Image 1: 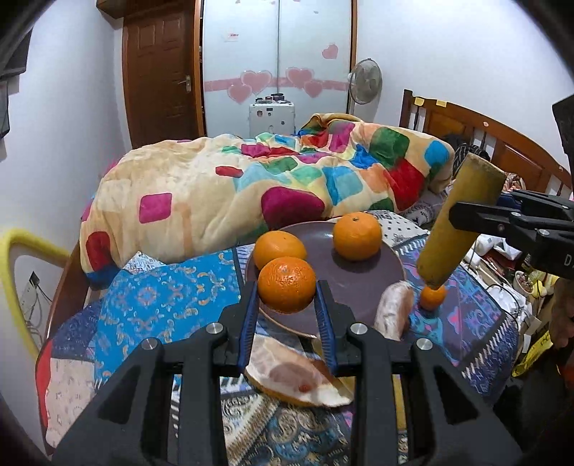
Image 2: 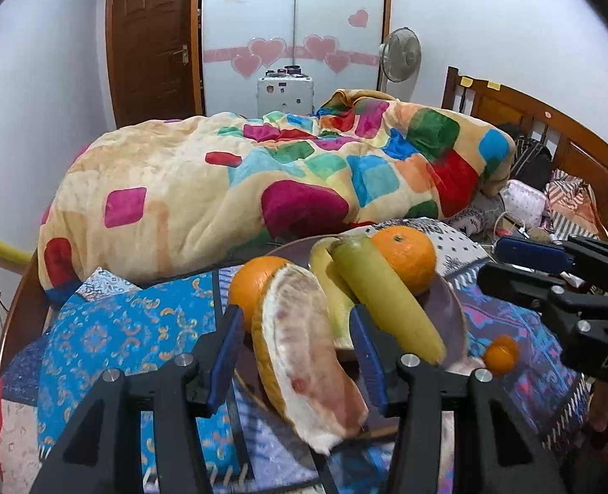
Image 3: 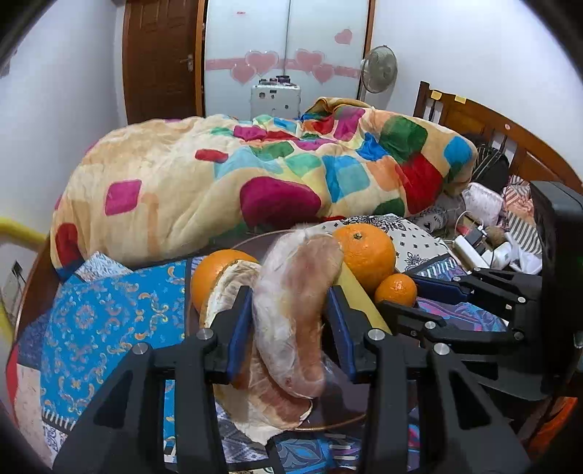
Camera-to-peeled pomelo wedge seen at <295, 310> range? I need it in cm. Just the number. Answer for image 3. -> 10.3
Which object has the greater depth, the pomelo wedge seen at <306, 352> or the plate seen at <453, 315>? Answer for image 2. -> plate
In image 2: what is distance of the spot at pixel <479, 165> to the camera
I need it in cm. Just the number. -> 48.9
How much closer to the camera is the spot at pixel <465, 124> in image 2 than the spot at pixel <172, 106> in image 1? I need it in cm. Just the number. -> 142.5
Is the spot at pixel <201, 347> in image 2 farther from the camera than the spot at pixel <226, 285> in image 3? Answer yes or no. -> no
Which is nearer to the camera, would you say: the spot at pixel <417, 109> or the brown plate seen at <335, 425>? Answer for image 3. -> brown plate seen at <335, 425>
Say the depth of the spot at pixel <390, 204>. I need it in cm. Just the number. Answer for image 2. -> 49.3
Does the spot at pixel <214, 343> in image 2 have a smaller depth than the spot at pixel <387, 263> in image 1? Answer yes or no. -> yes
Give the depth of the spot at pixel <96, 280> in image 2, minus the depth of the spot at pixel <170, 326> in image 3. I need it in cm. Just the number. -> 12.1
